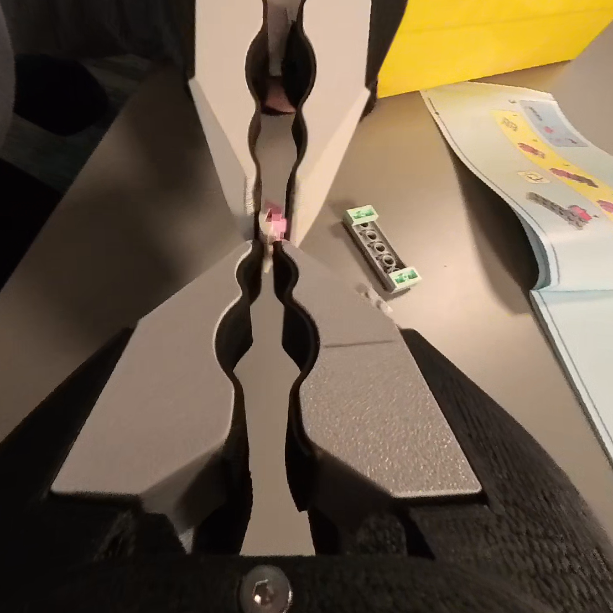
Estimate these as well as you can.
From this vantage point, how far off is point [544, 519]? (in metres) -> 0.066 metres
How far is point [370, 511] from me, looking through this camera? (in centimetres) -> 6.8 centimetres
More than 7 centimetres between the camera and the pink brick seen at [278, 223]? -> Yes
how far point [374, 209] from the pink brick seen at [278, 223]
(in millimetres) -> 97 millimetres
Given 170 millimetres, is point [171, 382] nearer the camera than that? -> Yes
